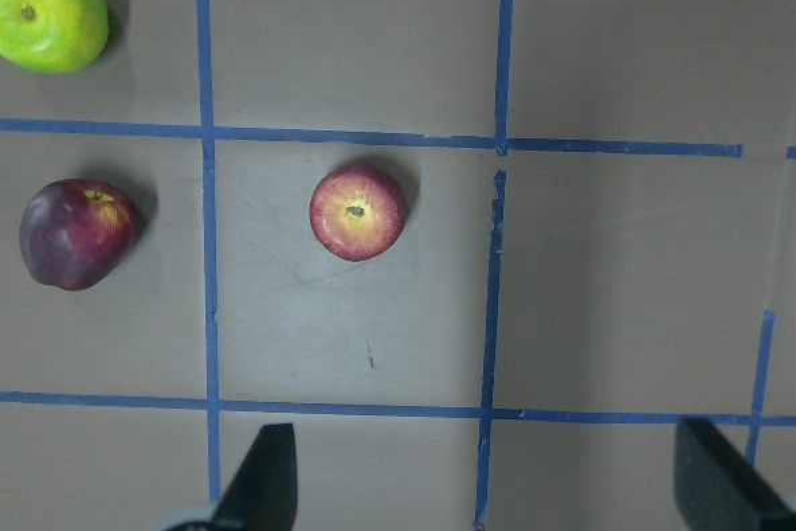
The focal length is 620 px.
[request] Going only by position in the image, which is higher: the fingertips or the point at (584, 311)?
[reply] the point at (584, 311)
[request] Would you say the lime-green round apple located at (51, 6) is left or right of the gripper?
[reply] left
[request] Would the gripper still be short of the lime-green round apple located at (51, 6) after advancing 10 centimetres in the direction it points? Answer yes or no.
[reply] yes
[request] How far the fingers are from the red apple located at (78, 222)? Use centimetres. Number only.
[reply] 40.3
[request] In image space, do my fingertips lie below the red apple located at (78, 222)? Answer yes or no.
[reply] yes
